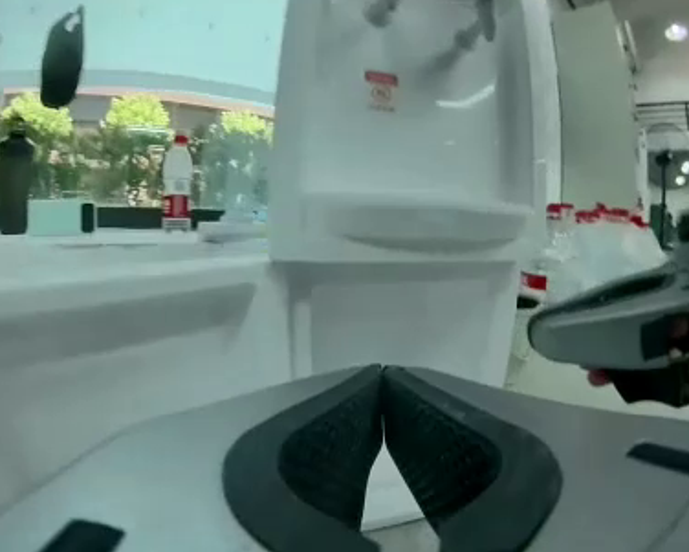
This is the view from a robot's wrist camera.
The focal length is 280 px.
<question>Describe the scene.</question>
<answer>A dark gripper with its tips together points toward a tall white appliance with a recessed front and a small red and white sticker. To the left is a white ledge by a window with greenery outside, and to the right are clear bottles with red caps. Part of another grey and black device reaches in from the right edge.</answer>
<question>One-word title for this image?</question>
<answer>Dispenser</answer>
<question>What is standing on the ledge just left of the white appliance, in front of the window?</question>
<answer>It is a clear plastic bottle with a red cap and a red label.</answer>
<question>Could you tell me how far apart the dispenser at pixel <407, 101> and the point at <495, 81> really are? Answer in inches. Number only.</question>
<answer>4.9</answer>
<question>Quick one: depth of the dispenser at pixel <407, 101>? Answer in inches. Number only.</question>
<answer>9.4</answer>
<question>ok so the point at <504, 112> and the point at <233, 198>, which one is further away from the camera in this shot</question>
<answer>point at <233, 198></answer>
